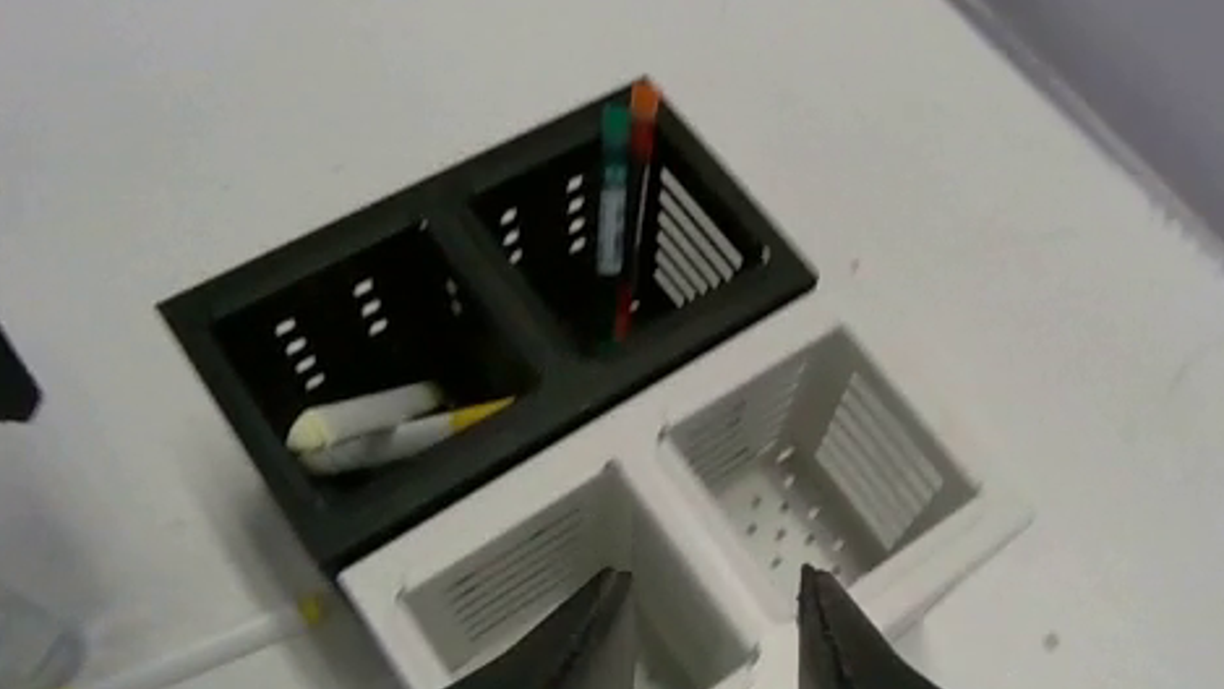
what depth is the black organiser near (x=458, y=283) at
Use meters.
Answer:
Roughly 0.342 meters.
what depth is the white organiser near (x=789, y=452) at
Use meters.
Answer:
Roughly 0.427 meters.
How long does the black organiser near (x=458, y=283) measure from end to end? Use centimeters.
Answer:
Around 18.4 centimeters long.
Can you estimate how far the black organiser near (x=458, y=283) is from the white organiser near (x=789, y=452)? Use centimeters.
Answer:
15.2 centimeters
